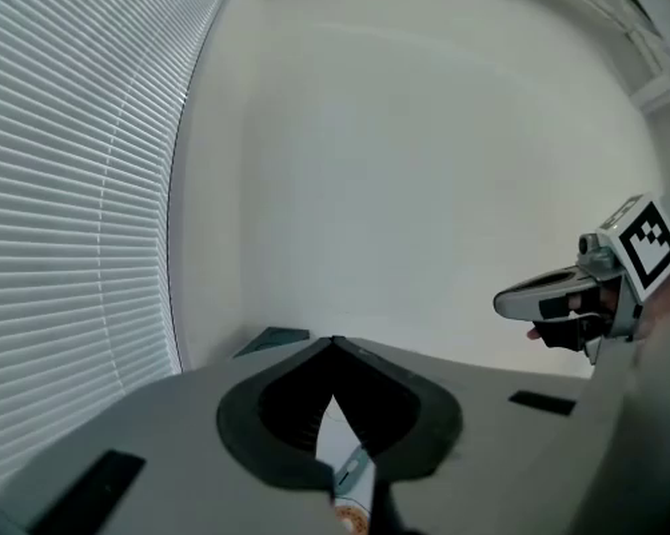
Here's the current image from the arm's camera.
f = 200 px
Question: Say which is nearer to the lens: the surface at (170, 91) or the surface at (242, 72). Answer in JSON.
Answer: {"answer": "surface at (170, 91)"}

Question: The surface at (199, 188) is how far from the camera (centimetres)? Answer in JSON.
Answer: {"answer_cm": 45.6}

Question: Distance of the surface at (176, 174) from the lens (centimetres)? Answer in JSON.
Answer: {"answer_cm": 37.6}

